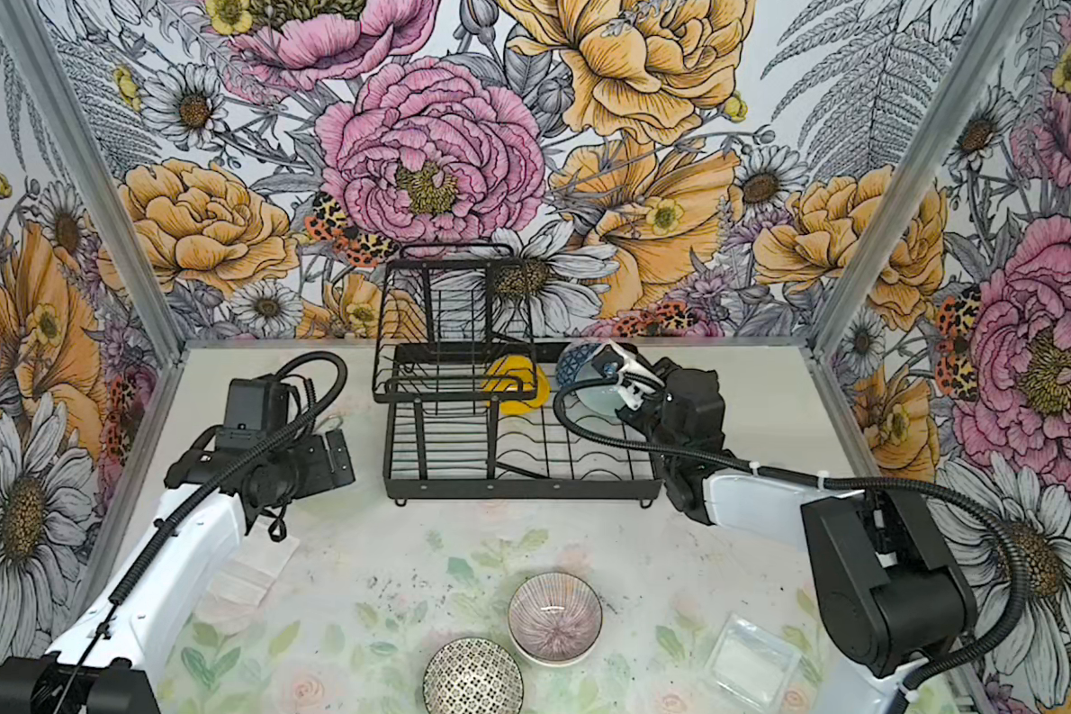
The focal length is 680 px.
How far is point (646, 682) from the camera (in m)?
0.867
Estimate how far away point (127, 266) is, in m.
1.105
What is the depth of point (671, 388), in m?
0.763
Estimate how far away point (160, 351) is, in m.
1.249
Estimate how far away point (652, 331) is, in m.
1.284
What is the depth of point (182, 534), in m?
0.530
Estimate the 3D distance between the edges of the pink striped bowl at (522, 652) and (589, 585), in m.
0.116
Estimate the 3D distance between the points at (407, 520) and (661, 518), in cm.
37.7
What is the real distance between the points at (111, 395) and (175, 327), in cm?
21.1
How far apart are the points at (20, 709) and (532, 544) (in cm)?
67.6
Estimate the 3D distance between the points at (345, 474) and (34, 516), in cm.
43.6
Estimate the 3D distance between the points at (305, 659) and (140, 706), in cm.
47.4
